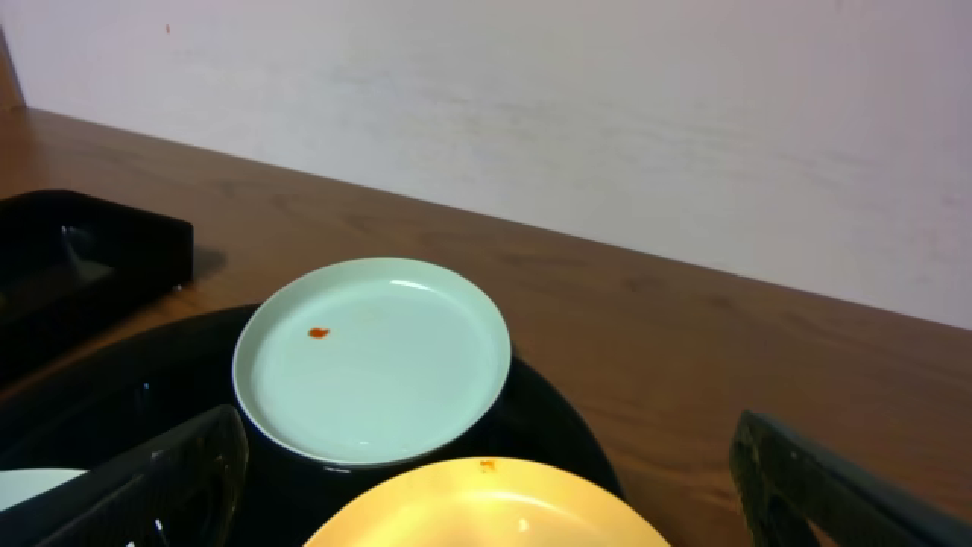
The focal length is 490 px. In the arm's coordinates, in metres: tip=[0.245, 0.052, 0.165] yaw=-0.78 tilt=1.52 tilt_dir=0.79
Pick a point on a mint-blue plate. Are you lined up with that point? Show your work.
Mint-blue plate: at (372, 357)
Going straight down, the gripper lands: below the picture
Gap right in the picture ≈ -0.069 m
Gap up in the picture ≈ 0.216 m
Picture right, in the arm's axes = (cos(yaw), sin(yaw)) = (cos(-0.78), sin(-0.78)) = (0.711, -0.703)
Picture up, in the arm's axes = (-sin(yaw), cos(yaw)) = (0.703, 0.711)
Move = gap right × picture right + gap up × picture up = -0.069 × (0.711, -0.703) + 0.216 × (0.703, 0.711) = (0.103, 0.202) m
New position = tip + move = (0.245, 0.052) + (0.103, 0.202) = (0.348, 0.254) m
Distance to move = √(0.103² + 0.202²) = 0.227 m
Lined up (within 0.02 m)? 0.227 ≥ 0.02, so no
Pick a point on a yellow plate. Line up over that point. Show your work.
Yellow plate: at (486, 514)
Going straight down, the gripper lands: below the picture
Gap right in the picture ≈ 0.013 m
Gap up in the picture ≈ 0.102 m
Picture right, in the arm's axes = (cos(yaw), sin(yaw)) = (cos(-0.78), sin(-0.78)) = (0.711, -0.703)
Picture up, in the arm's axes = (-sin(yaw), cos(yaw)) = (0.703, 0.711)
Move = gap right × picture right + gap up × picture up = 0.013 × (0.711, -0.703) + 0.102 × (0.703, 0.711) = (0.081, 0.063) m
New position = tip + move = (0.245, 0.052) + (0.081, 0.063) = (0.326, 0.115) m
Distance to move = √(0.081² + 0.063²) = 0.103 m
Lined up already (within 0.02 m)? 0.103 ≥ 0.02, so no
